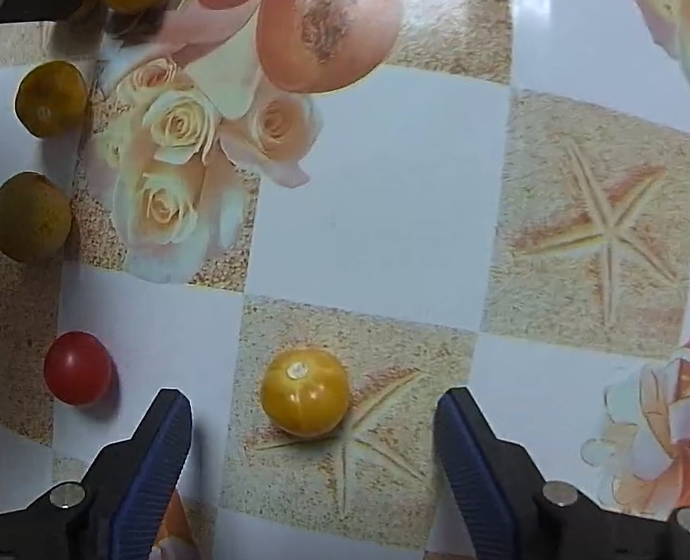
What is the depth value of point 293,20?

12.4 centimetres.

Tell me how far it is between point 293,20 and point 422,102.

4.4 centimetres.

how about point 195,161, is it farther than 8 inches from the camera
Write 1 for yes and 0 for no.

0

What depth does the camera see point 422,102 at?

12.1 centimetres.

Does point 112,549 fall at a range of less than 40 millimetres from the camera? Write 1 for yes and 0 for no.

0

